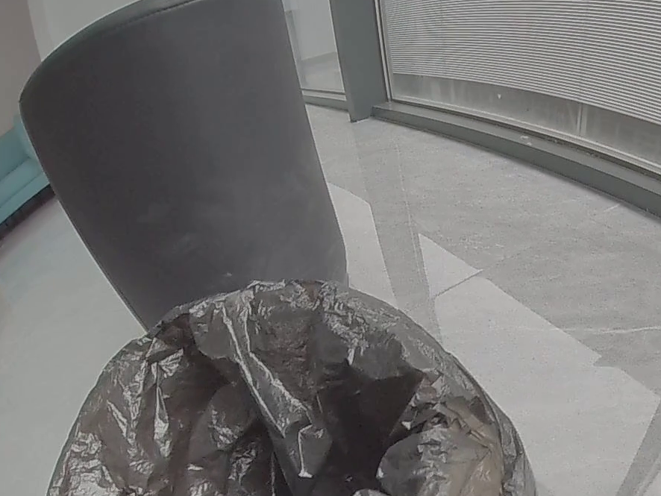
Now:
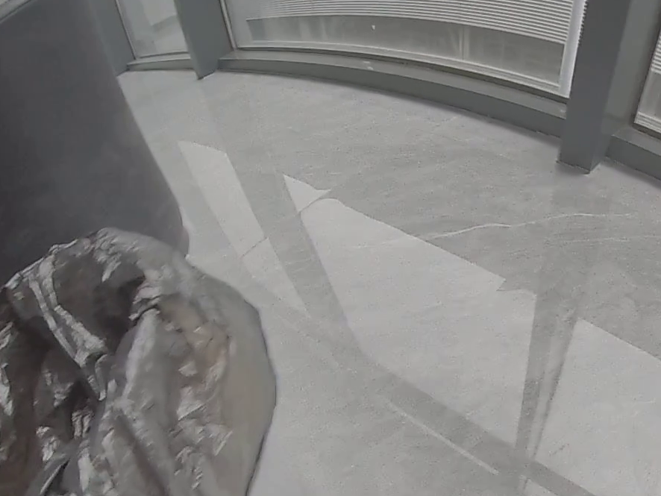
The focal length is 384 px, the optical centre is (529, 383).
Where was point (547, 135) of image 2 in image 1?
out of view
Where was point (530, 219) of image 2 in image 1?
out of view
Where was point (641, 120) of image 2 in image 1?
out of view
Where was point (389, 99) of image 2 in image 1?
[546, 177]
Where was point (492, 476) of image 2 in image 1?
out of view
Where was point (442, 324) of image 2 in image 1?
[617, 428]
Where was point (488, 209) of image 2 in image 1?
[656, 311]
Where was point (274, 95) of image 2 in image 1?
[430, 154]
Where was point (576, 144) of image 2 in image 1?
out of view
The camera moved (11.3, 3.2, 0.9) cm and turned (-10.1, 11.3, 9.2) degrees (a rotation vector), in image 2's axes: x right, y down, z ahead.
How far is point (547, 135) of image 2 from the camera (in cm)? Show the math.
Same point in image 1: out of view, so can't triangulate
Estimated depth ≈ 67.4 cm
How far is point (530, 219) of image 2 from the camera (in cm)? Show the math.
Same point in image 1: out of view, so can't triangulate
Estimated depth ≈ 53.4 cm
